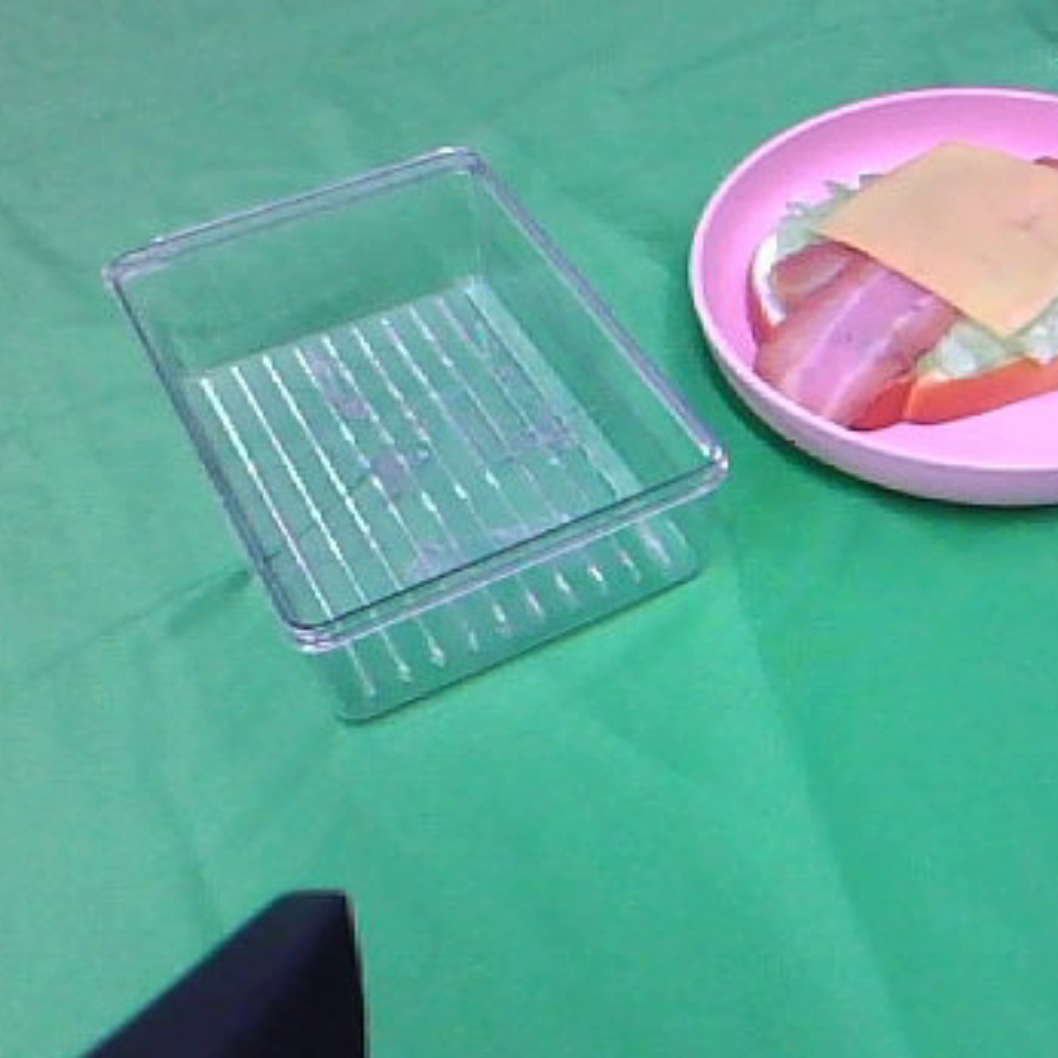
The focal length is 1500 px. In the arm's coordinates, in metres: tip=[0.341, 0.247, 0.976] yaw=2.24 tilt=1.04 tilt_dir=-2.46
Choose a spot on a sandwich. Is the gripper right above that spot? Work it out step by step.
Sandwich: pixel (952, 285)
Where the gripper would land: below the image
Offset right in the image ~ 0.075 m
Offset up in the image ~ 0.348 m
Image right, in the arm's axes = (cos(yaw), sin(yaw)) = (cos(2.24), sin(2.24)) = (-0.620, 0.784)
Image up, in the arm's axes = (-sin(yaw), cos(yaw)) = (-0.784, -0.620)
Move = offset right * image right + offset up * image up = 0.075 * (-0.620, 0.784) + 0.348 * (-0.784, -0.620) = (-0.319, -0.157) m
Goal = tip + move = (0.341, 0.247) + (-0.319, -0.157) = (0.022, 0.090) m
Distance to move = sqrt((-0.319)**2 + (-0.157)**2) = 0.356 m
Lined up (within 0.02 m)? 0.356 >= 0.02, so no
